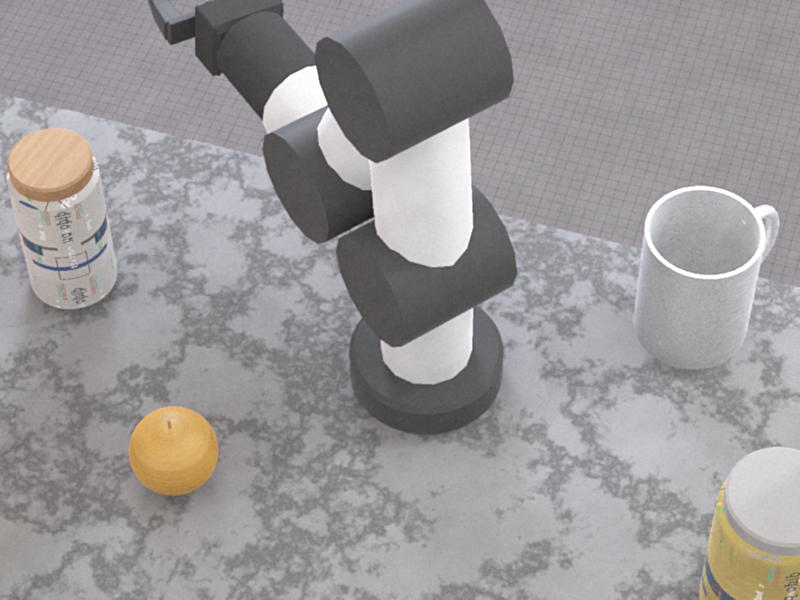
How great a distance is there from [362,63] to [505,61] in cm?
9.9

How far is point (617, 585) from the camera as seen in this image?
1.531m

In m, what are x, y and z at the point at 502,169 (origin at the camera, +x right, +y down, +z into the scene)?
(0.145, -0.185, 3.003)

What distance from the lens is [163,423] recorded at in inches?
60.98

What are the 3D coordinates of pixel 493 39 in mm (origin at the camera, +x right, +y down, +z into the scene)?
(61, -169, 1369)

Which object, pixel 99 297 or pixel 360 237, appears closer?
pixel 360 237

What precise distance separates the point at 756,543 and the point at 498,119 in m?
1.721

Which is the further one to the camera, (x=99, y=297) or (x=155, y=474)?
(x=99, y=297)

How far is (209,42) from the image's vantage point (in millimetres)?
1623

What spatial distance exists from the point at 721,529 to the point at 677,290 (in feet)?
0.741

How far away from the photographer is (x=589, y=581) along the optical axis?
153.4 centimetres

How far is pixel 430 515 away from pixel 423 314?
0.166 m

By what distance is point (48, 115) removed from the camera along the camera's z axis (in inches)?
71.63

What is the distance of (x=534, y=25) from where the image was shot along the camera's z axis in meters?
3.178

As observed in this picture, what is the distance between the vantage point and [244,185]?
1.769m

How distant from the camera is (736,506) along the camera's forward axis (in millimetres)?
1405

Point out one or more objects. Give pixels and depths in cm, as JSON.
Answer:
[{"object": "jar", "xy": [61, 218], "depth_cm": 159.6}]
